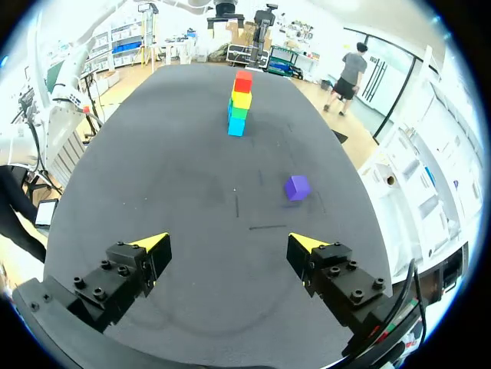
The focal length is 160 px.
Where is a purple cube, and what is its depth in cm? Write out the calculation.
Position in the image: (297, 187)
Edge pixels: (297, 175), (297, 201)
Apparent span = 201 - 175 = 26 px
Physical span ≈ 4.2 cm
Depth = focal length * physical span / apparent span = 160 * 4.2 / 26 = 25.8 cm
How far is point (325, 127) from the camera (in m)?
0.439
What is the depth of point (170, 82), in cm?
47.6
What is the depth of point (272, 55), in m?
3.021
